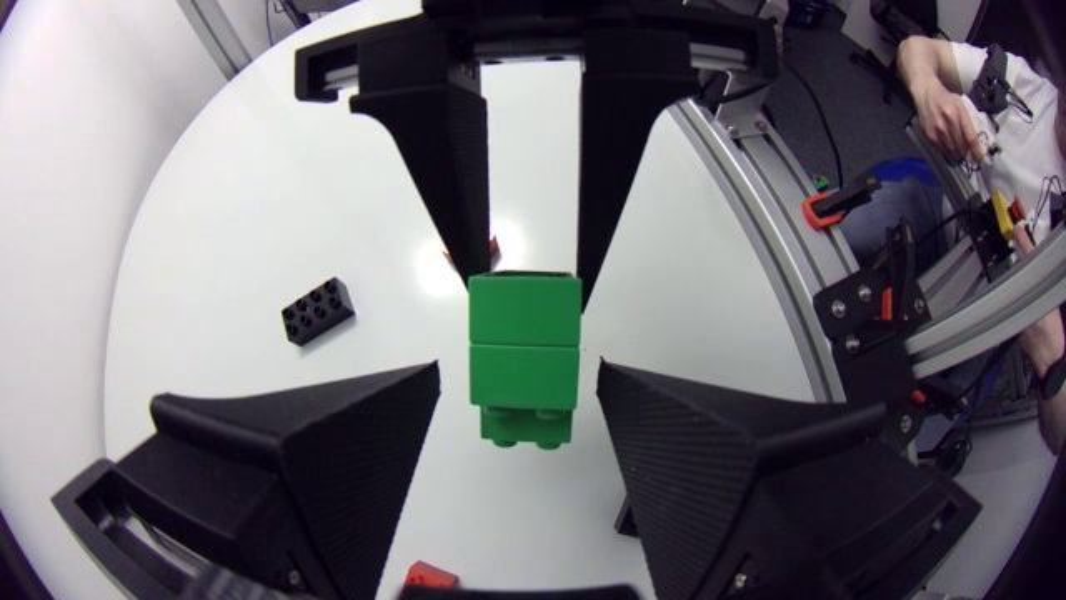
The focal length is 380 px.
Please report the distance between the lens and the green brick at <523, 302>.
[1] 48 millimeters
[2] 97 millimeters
2
